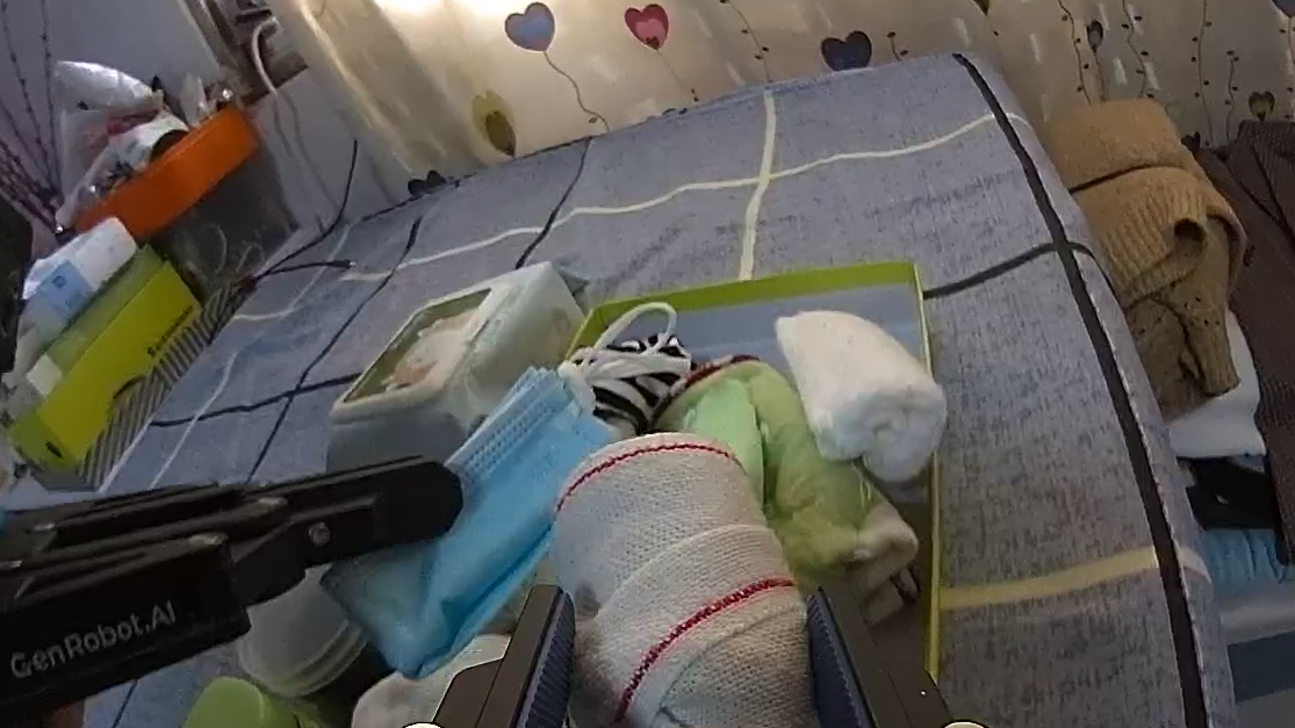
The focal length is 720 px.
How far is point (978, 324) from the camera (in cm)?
28.6
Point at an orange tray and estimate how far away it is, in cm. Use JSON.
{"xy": [218, 145], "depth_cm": 72.0}
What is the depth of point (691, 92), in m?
0.646
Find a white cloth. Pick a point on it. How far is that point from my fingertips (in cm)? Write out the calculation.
Where the fingertips would meet: pixel (690, 616), depth ~ 12.9 cm
White cloth: pixel (870, 397), depth ~ 20.3 cm
Ahead = object depth - fingertip depth = 20.3 - 12.9 = 7.4 cm
Right of the fingertips ~ 5.3 cm
Down from the fingertips ~ -4.3 cm
Distance = sqrt(ahead**2 + right**2 + down**2) = sqrt(7.4**2 + 5.3**2 + (-4.3)**2) = 10.1 cm
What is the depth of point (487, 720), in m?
0.083
